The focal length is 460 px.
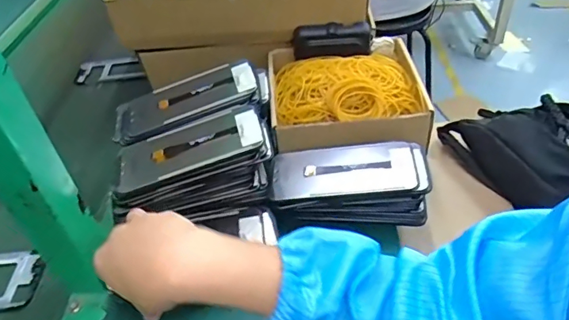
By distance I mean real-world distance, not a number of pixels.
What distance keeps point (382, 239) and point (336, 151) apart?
0.112 meters

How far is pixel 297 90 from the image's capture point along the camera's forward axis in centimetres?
58.3

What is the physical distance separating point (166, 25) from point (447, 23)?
198.8 cm

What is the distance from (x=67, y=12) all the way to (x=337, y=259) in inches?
48.26

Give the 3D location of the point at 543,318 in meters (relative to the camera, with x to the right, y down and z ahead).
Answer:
(0.150, 0.092, 0.269)

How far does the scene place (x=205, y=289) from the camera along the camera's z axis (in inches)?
13.25

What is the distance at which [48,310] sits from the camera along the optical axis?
0.478 metres

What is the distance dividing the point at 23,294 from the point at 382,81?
481 millimetres

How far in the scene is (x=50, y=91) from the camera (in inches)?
47.29

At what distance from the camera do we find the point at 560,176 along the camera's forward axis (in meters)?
0.528

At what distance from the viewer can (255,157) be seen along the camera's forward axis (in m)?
0.484

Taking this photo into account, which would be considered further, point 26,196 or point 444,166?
point 444,166

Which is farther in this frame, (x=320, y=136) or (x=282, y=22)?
(x=282, y=22)

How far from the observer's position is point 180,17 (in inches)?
25.27

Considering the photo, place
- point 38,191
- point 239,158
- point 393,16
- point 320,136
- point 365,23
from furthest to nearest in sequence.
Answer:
1. point 393,16
2. point 365,23
3. point 320,136
4. point 239,158
5. point 38,191

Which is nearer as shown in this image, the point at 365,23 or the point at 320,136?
the point at 320,136

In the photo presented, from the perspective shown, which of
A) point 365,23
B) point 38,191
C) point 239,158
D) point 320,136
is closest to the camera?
point 38,191

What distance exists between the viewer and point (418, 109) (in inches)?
22.79

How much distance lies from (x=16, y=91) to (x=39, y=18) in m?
1.000

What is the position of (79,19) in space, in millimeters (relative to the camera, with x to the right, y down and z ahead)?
(-583, -398, 1310)

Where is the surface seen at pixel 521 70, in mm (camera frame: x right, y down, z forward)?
(1129, -426, 2203)

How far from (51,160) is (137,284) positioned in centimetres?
13.6

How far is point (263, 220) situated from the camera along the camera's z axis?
1.597ft
